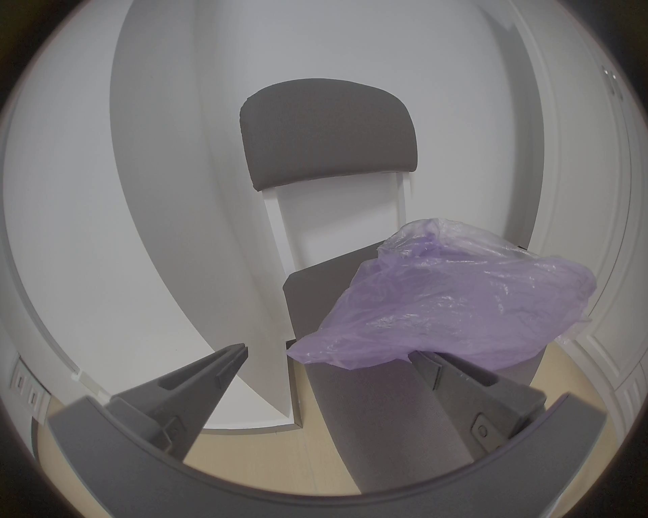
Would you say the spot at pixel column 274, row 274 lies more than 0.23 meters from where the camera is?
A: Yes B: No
A
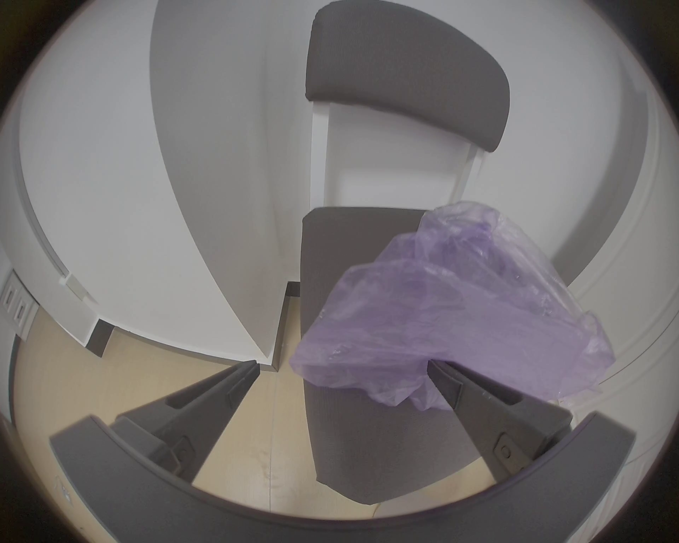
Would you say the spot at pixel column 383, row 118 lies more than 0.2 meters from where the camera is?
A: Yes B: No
A
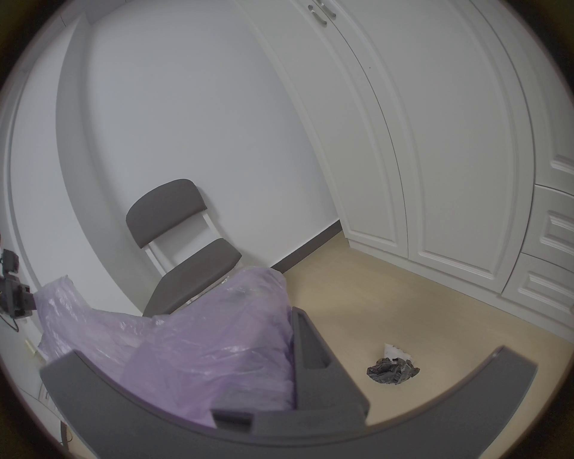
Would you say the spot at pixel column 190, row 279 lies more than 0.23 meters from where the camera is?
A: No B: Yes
B
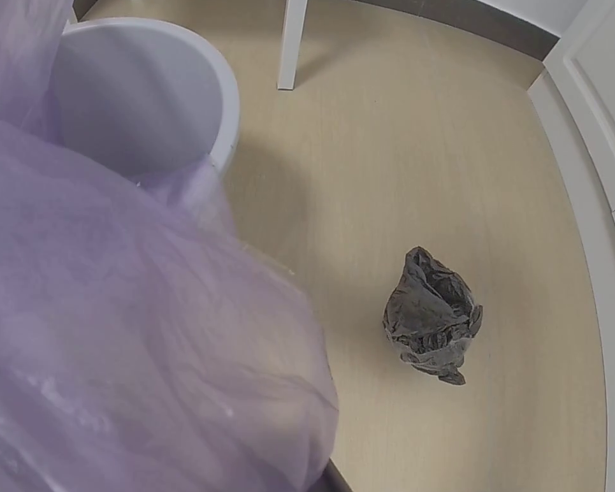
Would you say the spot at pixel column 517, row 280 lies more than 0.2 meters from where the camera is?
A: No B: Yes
B
